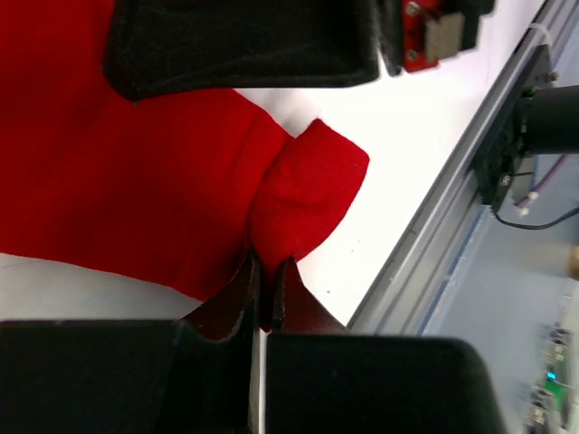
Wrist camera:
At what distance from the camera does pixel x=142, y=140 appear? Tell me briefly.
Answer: Around 122 millimetres.
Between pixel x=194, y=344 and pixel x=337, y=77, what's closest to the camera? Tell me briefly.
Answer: Pixel x=194, y=344 is the nearer one.
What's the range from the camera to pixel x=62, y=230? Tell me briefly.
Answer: The depth is 112 millimetres.
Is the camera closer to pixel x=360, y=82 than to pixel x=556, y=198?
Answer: Yep.
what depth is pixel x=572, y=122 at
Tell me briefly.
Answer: Somewhere near 309 millimetres.
